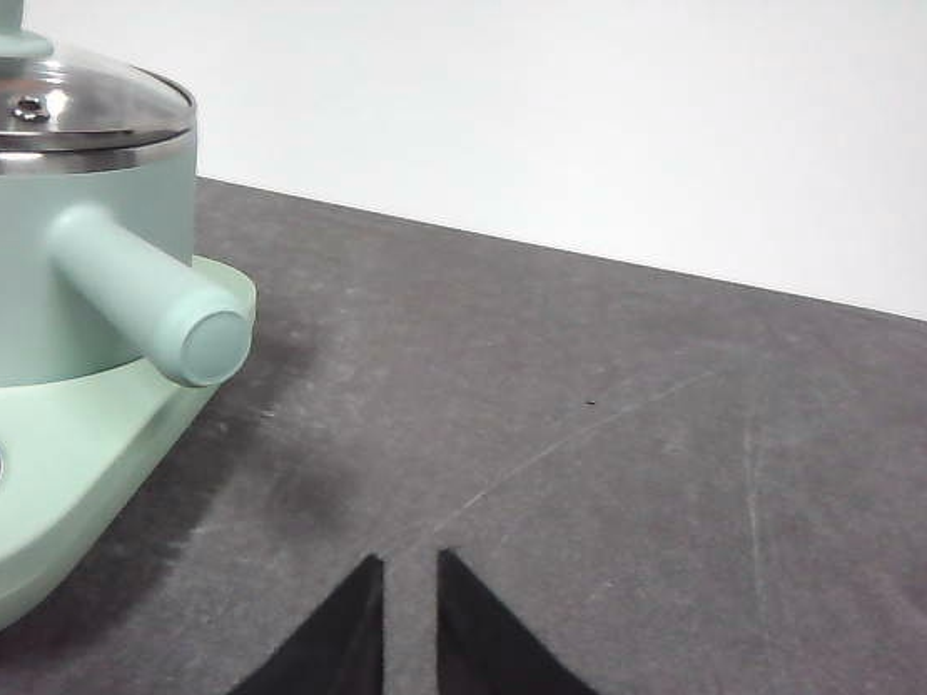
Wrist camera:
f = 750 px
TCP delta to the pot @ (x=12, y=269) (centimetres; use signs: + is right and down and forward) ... (-13.6, -1.9, 15.4)
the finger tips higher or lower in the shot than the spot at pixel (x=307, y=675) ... higher
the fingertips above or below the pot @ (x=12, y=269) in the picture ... below
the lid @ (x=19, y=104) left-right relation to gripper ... left
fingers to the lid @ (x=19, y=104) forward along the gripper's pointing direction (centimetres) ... 16.7
